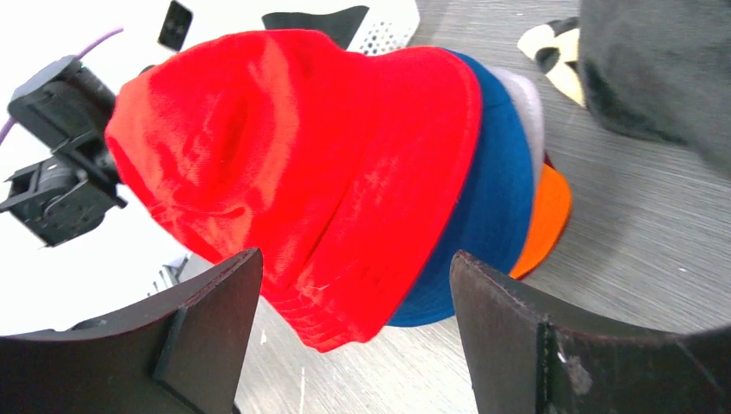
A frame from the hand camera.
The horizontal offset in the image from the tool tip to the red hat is 1 in left.
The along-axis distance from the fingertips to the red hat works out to 2 in.
